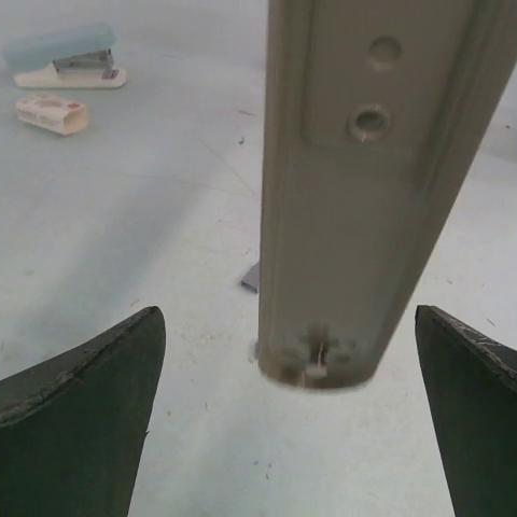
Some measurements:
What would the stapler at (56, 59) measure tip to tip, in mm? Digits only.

95

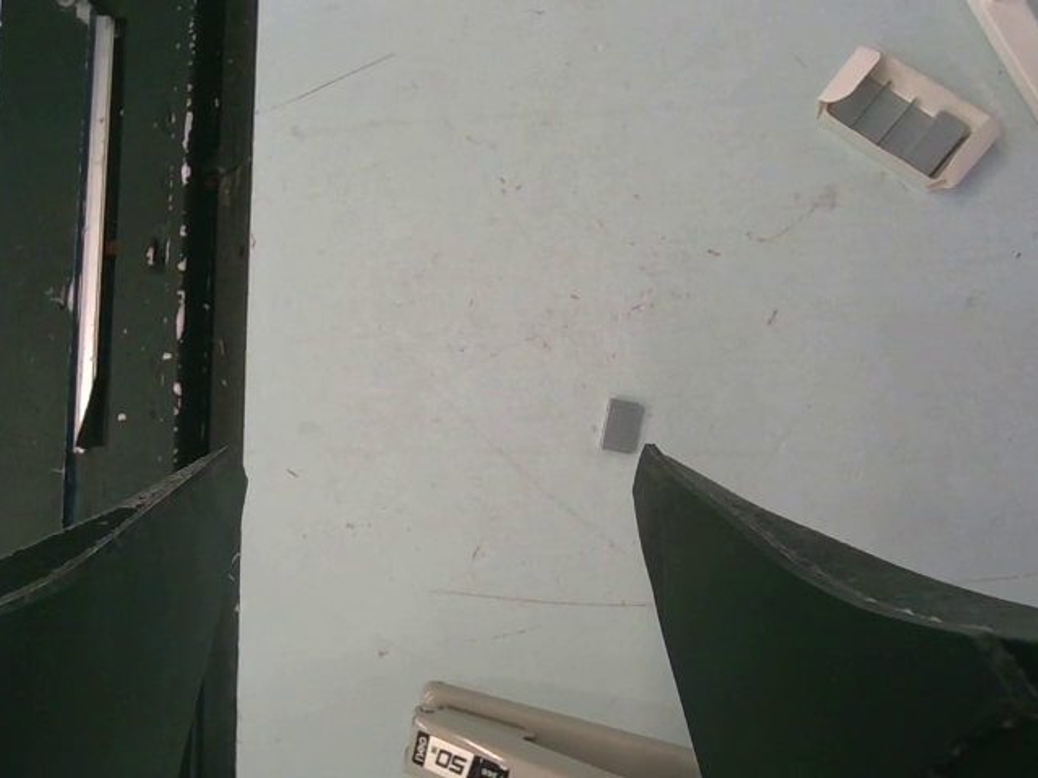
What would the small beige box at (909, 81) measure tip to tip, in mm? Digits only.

66

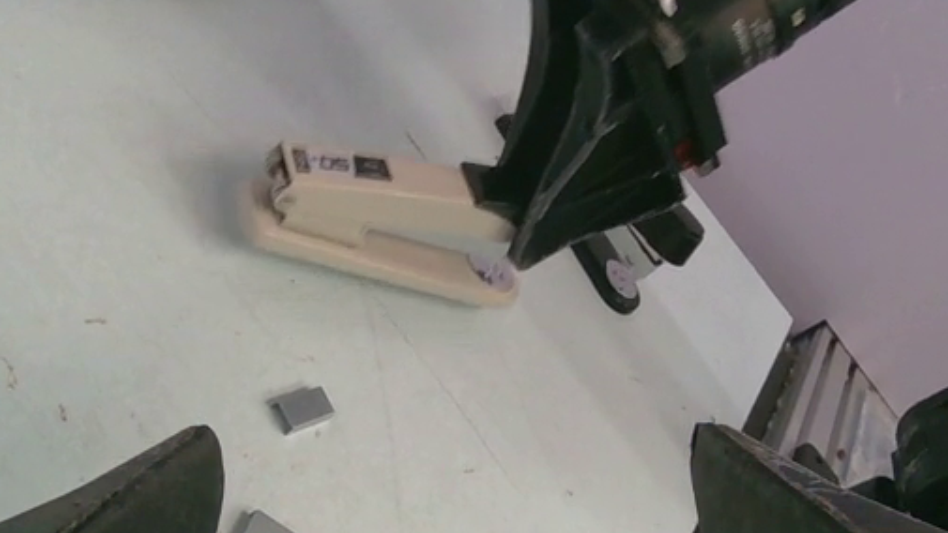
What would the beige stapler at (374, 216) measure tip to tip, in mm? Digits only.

114

